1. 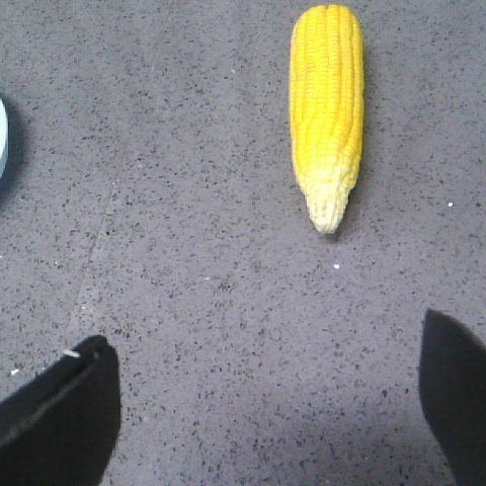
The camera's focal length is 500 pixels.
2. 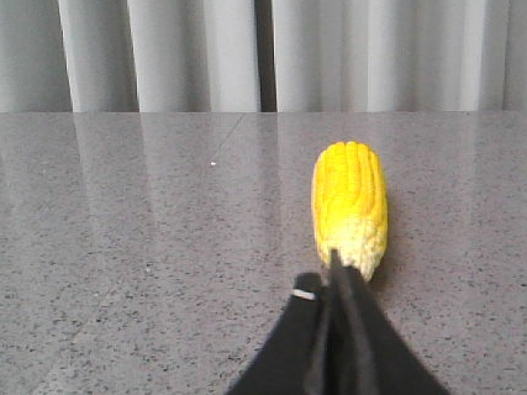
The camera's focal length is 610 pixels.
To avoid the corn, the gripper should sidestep left.
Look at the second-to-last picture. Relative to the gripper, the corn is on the right.
